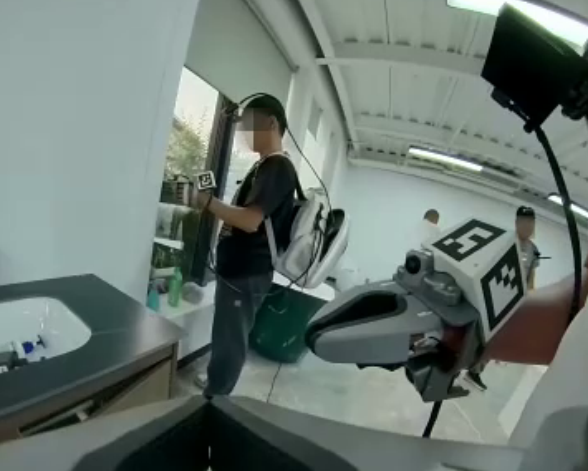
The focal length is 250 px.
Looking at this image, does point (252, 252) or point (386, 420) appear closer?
point (252, 252)

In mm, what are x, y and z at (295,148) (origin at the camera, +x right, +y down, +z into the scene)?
(38, -840, 2471)

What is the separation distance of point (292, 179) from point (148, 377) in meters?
0.89

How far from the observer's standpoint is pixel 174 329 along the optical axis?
0.52m

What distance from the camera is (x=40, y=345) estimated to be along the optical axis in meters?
0.36

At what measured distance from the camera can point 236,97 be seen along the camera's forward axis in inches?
64.11

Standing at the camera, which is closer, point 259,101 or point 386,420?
point 259,101

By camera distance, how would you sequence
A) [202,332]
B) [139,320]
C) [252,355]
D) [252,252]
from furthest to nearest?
[252,355], [202,332], [252,252], [139,320]

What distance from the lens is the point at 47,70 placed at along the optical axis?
424mm

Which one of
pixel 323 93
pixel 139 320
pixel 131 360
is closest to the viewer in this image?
pixel 131 360

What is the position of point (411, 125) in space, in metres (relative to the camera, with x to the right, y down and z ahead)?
(1.720, -1.566, 3.598)

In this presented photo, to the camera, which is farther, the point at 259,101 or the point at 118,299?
the point at 259,101

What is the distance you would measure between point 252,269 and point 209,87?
47.88 inches

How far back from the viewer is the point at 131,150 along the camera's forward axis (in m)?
0.76

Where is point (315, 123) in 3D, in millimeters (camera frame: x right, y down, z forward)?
(290, -1297, 2961)

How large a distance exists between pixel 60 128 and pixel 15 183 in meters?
0.21

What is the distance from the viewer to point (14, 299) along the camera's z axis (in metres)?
0.35

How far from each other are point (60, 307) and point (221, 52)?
5.460 feet

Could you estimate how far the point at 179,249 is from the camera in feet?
5.11

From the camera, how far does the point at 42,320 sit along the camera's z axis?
1.335 ft

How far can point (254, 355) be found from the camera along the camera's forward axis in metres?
1.69

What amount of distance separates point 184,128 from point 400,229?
143.33 inches

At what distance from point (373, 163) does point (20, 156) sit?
4586mm
